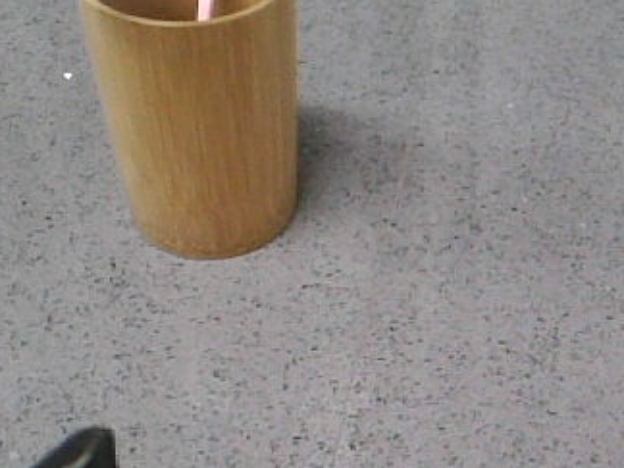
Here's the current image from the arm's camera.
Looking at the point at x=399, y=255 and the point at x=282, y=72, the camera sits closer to the point at x=282, y=72.
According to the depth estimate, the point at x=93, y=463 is 105 mm from the camera.
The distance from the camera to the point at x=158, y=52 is 349 mm.
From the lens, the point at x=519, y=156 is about 487 mm away.
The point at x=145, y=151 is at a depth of 391 mm.
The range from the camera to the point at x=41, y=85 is 525 mm.
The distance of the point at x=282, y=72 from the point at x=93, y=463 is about 290 mm.
